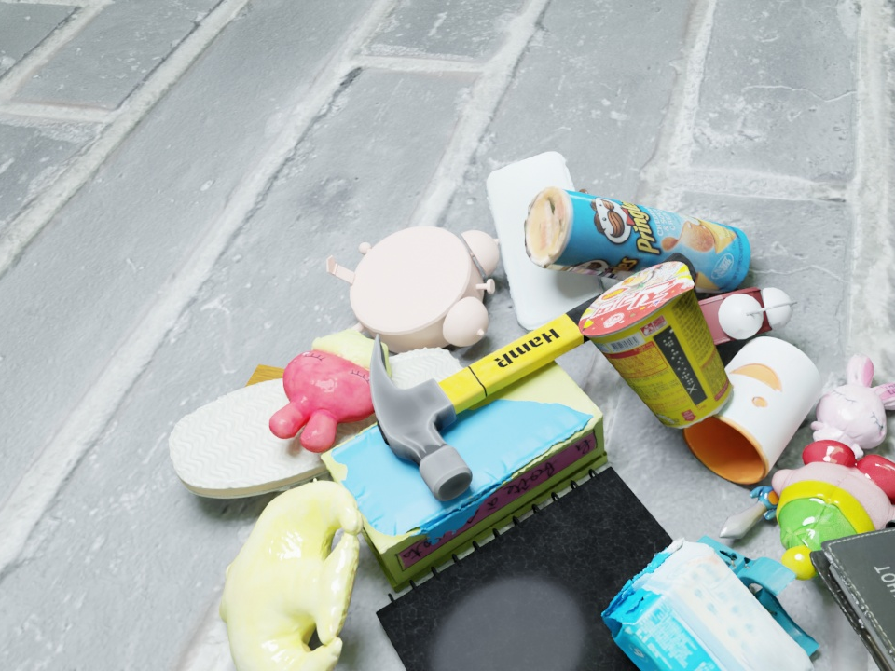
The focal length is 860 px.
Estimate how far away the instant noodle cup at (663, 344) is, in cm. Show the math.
Edge pixels: (626, 278), (688, 427)
Real span ≈ 13.3 cm
Span in pixels = sqrt((688 - 626)^2 + (427 - 278)^2) = 161 px
Depth = focal length * real span / span in pixels = 860 * 13.3 / 161 = 71.0 cm
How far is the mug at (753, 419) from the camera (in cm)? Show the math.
Edge pixels: (798, 348), (712, 472)
Real span ≈ 13.2 cm
Span in pixels = sqrt((798 - 712)^2 + (472 - 348)^2) = 151 px
Depth = focal length * real span / span in pixels = 860 * 13.2 / 151 = 75.2 cm
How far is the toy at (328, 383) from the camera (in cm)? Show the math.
Edge pixels: (321, 338), (321, 452)
Real span ≈ 10.2 cm
Span in pixels = 452 - 338 = 114 px
Depth = focal length * real span / span in pixels = 860 * 10.2 / 114 = 76.9 cm
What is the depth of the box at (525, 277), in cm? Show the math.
Edge pixels: (517, 160), (562, 314)
Real span ≈ 16.7 cm
Span in pixels = sqrt((562 - 517)^2 + (314 - 160)^2) = 160 px
Depth = focal length * real span / span in pixels = 860 * 16.7 / 160 = 89.8 cm
